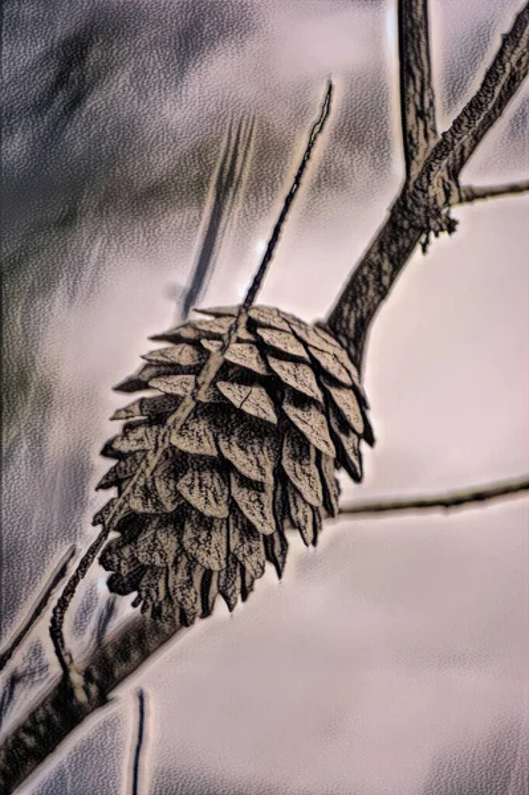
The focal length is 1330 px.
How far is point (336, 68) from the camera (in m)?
0.27
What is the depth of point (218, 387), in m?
0.24
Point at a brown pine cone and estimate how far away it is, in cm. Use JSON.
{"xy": [230, 460], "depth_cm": 23.9}
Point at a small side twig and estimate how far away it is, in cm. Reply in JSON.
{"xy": [173, 427], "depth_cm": 24.1}
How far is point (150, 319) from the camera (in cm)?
27.0
